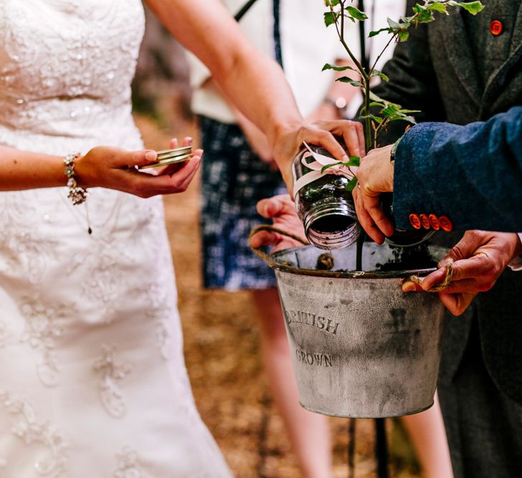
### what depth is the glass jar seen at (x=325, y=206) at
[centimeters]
150.2

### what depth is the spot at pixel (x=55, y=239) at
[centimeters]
184.4

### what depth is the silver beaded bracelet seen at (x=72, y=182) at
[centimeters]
166.2

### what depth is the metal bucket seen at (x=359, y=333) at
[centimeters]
144.2

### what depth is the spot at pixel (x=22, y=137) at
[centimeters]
184.5

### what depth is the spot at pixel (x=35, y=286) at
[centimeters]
183.1

